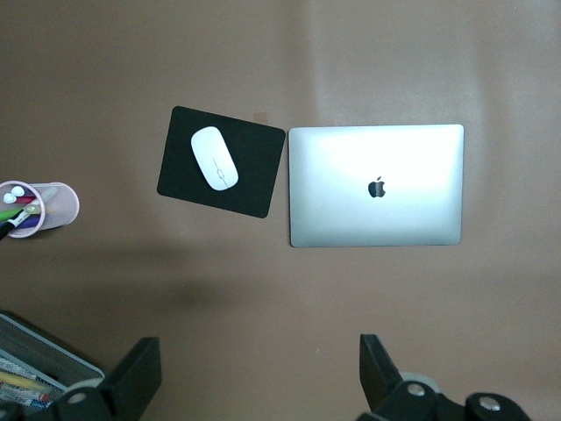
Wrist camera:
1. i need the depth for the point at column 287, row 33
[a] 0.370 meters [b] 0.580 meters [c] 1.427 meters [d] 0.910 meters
[b] 0.580 meters
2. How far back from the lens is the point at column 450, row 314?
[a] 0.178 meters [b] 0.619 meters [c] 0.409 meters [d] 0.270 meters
[b] 0.619 meters
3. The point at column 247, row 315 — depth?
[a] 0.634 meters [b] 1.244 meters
[a] 0.634 meters
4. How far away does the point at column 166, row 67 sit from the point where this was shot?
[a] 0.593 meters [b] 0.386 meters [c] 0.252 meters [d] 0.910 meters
[a] 0.593 meters
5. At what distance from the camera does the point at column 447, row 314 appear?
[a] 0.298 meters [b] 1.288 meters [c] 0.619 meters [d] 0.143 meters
[c] 0.619 meters
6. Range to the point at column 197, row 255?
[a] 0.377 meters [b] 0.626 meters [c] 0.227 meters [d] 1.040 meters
[b] 0.626 meters
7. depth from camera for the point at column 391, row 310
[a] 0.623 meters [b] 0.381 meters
[a] 0.623 meters
